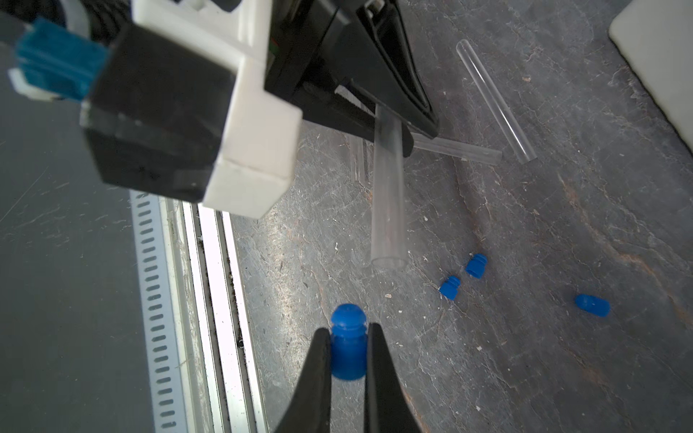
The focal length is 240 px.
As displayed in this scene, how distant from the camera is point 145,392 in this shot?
0.917 feet

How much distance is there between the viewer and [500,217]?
10.28 inches

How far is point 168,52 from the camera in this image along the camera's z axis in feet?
0.19

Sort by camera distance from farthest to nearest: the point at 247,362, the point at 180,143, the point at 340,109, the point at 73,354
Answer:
the point at 73,354, the point at 247,362, the point at 340,109, the point at 180,143

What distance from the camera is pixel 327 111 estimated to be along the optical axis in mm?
135

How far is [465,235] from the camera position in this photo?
0.26 metres

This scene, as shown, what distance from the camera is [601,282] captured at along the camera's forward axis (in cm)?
24.4

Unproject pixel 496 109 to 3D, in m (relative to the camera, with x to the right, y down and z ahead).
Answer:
(0.175, -0.105, 0.272)

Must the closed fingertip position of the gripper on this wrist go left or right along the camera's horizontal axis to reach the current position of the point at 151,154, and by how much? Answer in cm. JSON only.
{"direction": "left", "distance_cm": 4.5}

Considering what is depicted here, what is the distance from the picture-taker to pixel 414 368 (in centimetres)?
25.2

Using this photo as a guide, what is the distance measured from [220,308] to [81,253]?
0.20 m

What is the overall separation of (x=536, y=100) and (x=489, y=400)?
0.30m

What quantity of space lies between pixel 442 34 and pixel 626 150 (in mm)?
230

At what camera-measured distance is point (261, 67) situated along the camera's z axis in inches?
2.66

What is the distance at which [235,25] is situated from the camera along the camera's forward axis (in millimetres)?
65

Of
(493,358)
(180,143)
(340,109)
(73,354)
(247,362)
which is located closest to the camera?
(180,143)

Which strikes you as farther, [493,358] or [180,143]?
[493,358]

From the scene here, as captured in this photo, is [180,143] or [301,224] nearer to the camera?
[180,143]

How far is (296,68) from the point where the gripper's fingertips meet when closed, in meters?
0.12

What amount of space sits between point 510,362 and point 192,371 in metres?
0.34

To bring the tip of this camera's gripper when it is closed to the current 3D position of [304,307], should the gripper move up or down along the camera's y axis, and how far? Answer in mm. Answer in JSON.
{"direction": "down", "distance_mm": 51}

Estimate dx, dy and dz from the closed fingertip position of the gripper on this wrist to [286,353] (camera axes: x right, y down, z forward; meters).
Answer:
(-0.061, 0.097, 0.172)

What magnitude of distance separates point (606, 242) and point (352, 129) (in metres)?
0.29

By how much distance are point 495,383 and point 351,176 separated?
24.8cm

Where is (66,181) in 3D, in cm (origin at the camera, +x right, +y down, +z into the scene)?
(-36.9, -3.5, 32.5)

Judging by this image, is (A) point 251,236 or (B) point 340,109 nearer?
(B) point 340,109

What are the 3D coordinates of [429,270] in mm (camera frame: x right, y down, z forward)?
(96, 61, 262)
